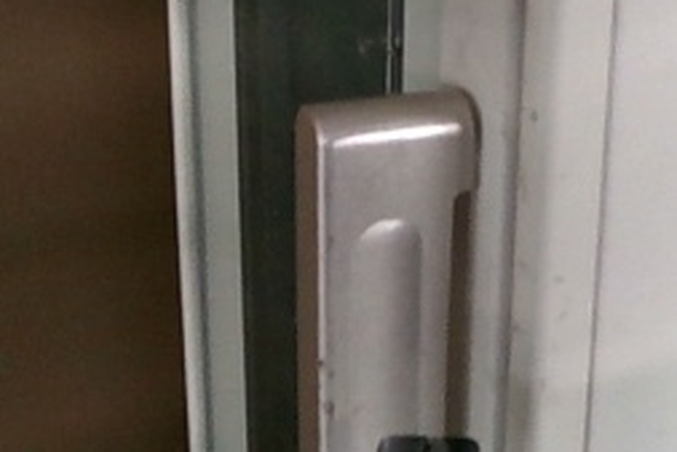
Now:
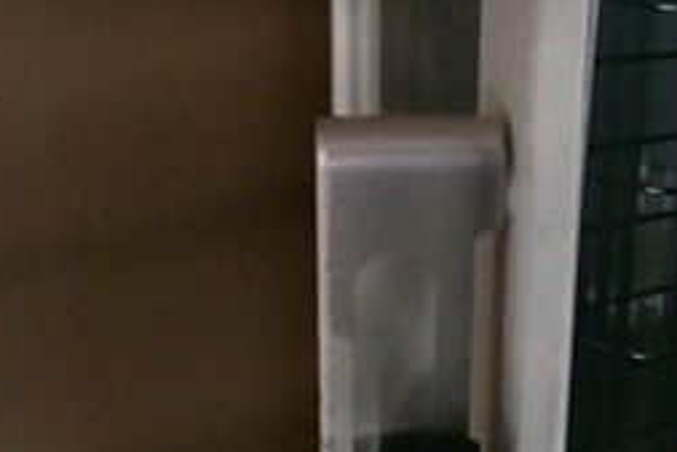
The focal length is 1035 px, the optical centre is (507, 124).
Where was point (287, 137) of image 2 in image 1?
[133, 137]
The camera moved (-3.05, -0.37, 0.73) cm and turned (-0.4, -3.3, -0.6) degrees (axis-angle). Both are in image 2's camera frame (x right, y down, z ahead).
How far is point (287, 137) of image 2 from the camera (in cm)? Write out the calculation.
Match in image 1: (133, 137)
Lens distortion: small
With the camera's turn undone = (133, 137) rotated by (0.4, 3.3, 0.6) degrees = (199, 126)
Disparity in x = 199 − 287 = -88 px
Pixels from centre = 199 − 507 = -308 px
Depth = (focal length × move right − pixels from centre × move ahead) ÷ disparity = (1035 × (-3.05) − (-308) × 0.73) ÷ (-88) = (-3156.75 − (-224.84)) ÷ (-88) = -2931.91 ÷ (-88) = 33.3 cm
